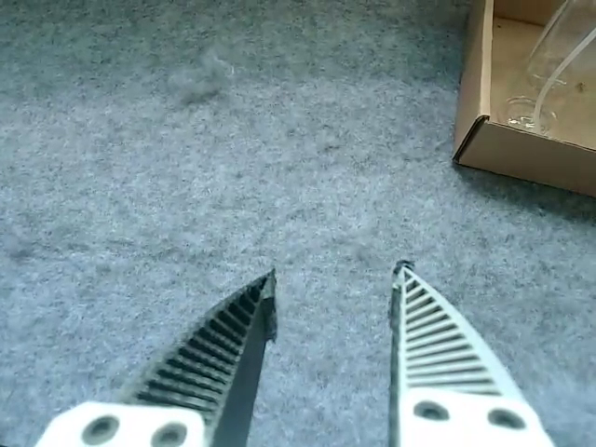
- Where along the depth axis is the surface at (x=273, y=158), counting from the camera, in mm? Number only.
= 257
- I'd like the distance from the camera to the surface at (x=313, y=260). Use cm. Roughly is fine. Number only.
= 23
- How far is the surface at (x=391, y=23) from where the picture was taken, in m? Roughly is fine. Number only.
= 0.32
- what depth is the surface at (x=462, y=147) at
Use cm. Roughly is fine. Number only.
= 25
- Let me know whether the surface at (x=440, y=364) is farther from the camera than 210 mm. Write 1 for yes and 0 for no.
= 0
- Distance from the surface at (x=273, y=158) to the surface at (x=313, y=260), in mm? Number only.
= 71
